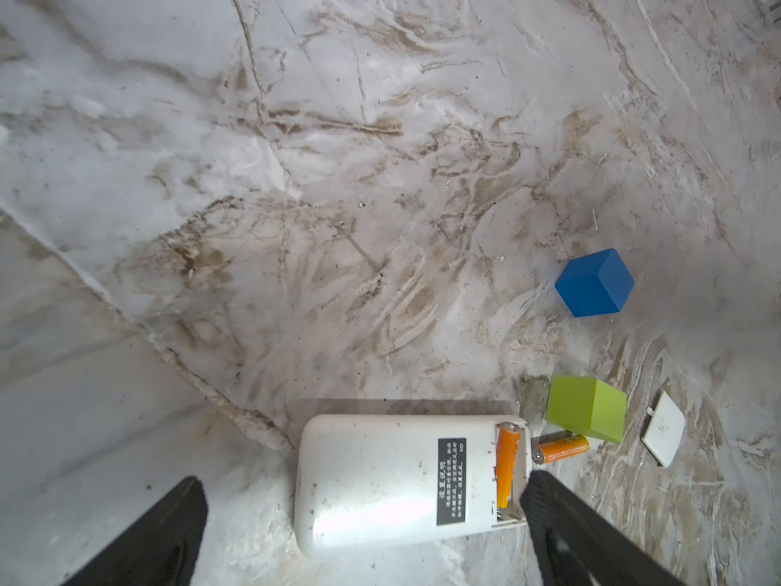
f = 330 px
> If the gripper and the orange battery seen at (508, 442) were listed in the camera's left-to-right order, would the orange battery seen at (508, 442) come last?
Yes.
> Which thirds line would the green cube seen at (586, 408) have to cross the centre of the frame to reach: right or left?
Left.
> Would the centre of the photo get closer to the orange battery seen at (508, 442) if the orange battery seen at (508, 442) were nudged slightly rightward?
No.
